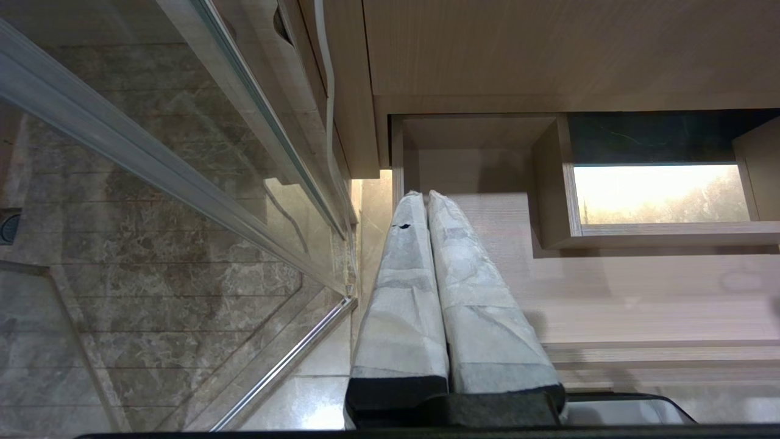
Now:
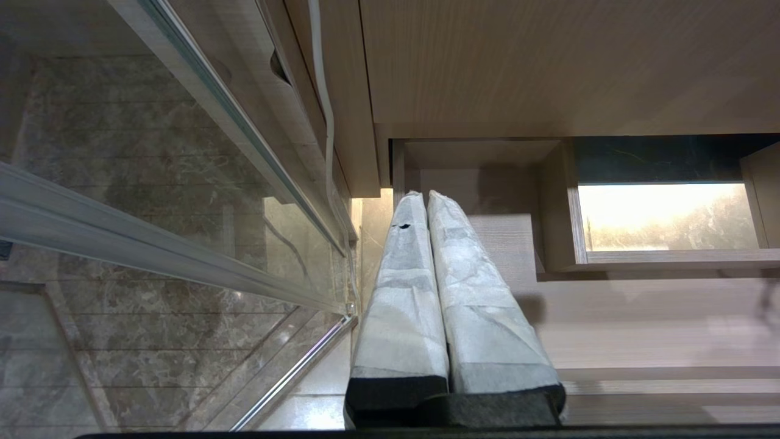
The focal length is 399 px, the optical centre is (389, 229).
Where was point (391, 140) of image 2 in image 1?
[390, 116]
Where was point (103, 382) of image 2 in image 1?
[106, 363]
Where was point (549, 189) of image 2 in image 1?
[545, 166]
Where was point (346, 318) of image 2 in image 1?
[346, 300]
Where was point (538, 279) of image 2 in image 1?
[535, 256]
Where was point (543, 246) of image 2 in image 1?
[540, 223]
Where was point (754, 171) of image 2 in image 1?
[746, 152]
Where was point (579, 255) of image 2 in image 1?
[574, 228]
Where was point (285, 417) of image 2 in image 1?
[286, 397]
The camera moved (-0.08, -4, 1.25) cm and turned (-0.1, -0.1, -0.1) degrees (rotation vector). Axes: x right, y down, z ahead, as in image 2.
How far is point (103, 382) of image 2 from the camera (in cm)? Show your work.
In image 1: (106, 363)
Lens distortion: small
With the camera's turn undone = (106, 363) rotated by (0.1, 0.1, 0.1) degrees = (107, 362)
Shift in y = 362 - 382 = -20 px
Pixels from centre = 362 - 229 = 133 px
Depth = (focal length * move down - pixels from centre * move ahead) / shift = (399 * (-4) - 133 * 1.25) / (-20) = (-1596 - 166.25) / (-20) = -1762.25 / (-20) = 88.1 cm
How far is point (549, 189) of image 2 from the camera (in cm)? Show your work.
In image 1: (545, 166)
Lens distortion: small
With the camera's turn undone = (545, 166) rotated by (0.1, 0.1, 0.1) degrees = (546, 166)
Shift in y = 166 - 189 = -23 px
Pixels from centre = 166 - 229 = -63 px
Depth = (focal length * move down - pixels from centre * move ahead) / shift = (399 * (-4) - (-63) * 1.25) / (-23) = (-1596 - (-78.75)) / (-23) = -1517.25 / (-23) = 66.0 cm
